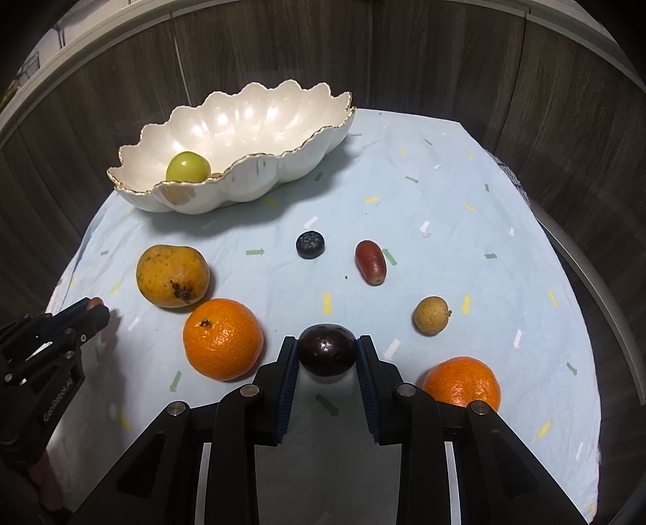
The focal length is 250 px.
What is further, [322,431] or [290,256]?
[290,256]

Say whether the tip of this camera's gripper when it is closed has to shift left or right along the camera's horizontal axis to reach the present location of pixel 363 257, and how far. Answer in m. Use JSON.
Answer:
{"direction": "right", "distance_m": 0.024}

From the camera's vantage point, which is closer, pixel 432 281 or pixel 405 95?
pixel 432 281

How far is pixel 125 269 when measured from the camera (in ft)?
0.588

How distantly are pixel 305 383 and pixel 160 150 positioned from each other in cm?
33.8

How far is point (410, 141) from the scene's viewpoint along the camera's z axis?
0.287 meters

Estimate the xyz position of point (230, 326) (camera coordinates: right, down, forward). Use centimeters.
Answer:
(-4.8, 2.4, 11.7)

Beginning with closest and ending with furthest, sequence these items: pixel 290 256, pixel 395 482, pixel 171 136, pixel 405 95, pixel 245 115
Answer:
pixel 395 482 → pixel 290 256 → pixel 171 136 → pixel 245 115 → pixel 405 95

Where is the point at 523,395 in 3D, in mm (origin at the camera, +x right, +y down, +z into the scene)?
(129, 77, 111)

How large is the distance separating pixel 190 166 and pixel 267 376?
0.204 metres

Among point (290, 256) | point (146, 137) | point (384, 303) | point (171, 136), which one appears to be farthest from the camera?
point (171, 136)

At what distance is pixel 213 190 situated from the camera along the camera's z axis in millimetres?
159

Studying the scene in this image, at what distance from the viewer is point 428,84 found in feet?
1.178

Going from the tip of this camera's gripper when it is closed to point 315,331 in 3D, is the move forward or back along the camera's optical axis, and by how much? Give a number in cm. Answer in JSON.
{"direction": "back", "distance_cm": 1.9}

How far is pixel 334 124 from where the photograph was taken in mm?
234

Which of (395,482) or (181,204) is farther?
(181,204)

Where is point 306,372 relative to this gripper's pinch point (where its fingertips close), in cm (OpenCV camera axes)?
(-1.3, 1.7, 0.5)

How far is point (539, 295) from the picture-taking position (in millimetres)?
150

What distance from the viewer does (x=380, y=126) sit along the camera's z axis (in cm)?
31.5

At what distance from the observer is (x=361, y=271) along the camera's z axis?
0.568 feet

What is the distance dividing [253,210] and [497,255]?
0.721ft

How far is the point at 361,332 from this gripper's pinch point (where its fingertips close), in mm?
27

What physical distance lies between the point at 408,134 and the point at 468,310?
0.273 meters

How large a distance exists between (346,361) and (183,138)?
1.198ft

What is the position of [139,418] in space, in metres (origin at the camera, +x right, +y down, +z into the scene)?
(-0.125, 0.093, 0.110)

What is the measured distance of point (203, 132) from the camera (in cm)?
28.8

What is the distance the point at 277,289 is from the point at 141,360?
4.61 inches
